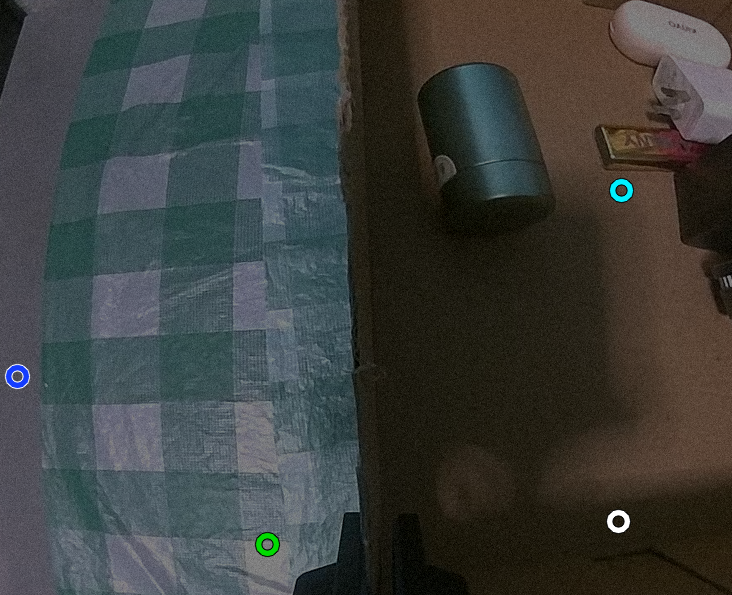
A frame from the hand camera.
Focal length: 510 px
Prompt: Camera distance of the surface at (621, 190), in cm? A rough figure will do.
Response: about 22 centimeters

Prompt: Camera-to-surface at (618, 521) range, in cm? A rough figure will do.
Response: about 19 centimeters

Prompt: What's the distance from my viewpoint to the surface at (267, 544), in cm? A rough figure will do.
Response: about 19 centimeters

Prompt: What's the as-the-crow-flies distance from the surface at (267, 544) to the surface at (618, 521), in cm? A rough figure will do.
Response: about 15 centimeters

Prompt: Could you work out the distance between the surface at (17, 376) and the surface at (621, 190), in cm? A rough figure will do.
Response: about 30 centimeters

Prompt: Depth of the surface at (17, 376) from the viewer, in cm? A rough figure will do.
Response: about 21 centimeters

